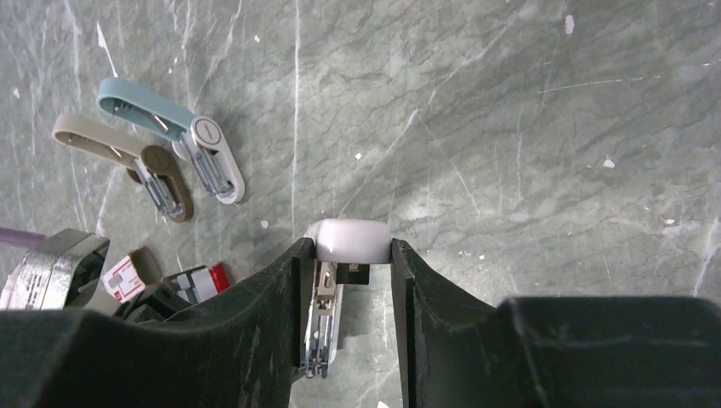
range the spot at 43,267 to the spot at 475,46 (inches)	9.6
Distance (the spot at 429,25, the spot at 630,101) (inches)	4.1
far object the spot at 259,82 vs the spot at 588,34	spot at 259,82
